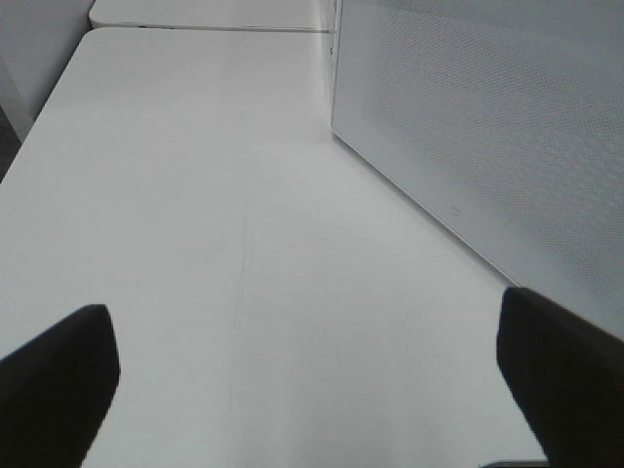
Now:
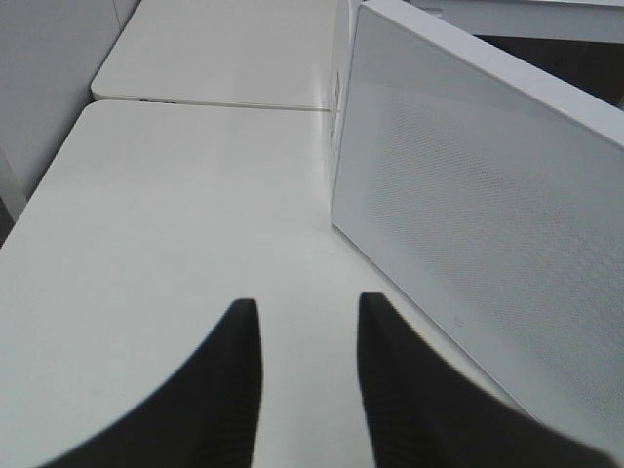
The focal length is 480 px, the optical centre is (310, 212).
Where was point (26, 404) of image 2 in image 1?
[46, 295]
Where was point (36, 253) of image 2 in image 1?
[46, 168]
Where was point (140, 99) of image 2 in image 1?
[139, 26]
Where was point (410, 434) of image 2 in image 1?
on the gripper
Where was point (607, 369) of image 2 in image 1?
[596, 227]
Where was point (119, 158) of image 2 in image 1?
[121, 81]
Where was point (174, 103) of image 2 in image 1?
[172, 29]
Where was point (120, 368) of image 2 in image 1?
[133, 263]
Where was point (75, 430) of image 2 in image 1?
hidden
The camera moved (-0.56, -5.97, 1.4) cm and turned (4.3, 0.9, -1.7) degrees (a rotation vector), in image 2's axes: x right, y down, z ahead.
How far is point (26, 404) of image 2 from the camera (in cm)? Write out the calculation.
Same point in image 1: (46, 295)
Lens distortion: small
Without the rotation = (46, 295) rotated by (-4.3, -0.9, 1.7) degrees = (29, 325)
Shift in y = 325 - 404 = -79 px
Pixels from centre = 325 - 212 = 113 px
Depth = (focal length × move down - pixels from centre × move ahead) / shift = (480 × (-5.97) - 113 × 1.4) / (-79) = (-2865.6 - 158.2) / (-79) = -3023.8 / (-79) = 38.3 cm
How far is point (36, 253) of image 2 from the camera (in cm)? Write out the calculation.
Same point in image 1: (46, 168)
Lens distortion: small
Without the rotation = (46, 168) rotated by (-4.3, -0.9, 1.7) degrees = (38, 196)
Shift in y = 196 - 253 = -57 px
Pixels from centre = 196 - 212 = -16 px
Depth = (focal length × move down - pixels from centre × move ahead) / shift = (480 × (-5.97) - (-16) × 1.4) / (-57) = (-2865.6 - (-22.4)) / (-57) = -2843.2 / (-57) = 49.9 cm
